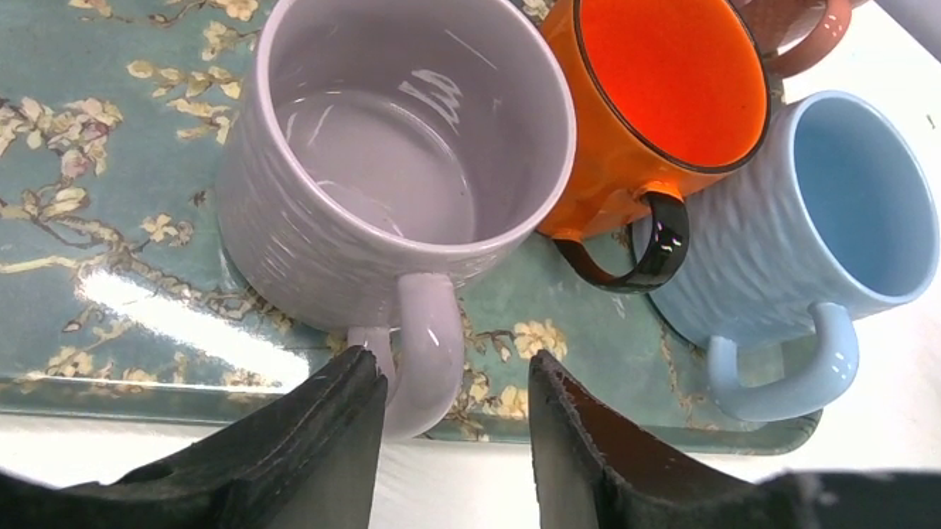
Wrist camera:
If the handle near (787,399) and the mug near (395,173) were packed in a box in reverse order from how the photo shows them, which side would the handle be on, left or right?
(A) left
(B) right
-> A
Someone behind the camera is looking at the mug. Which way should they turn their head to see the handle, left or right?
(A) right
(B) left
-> A
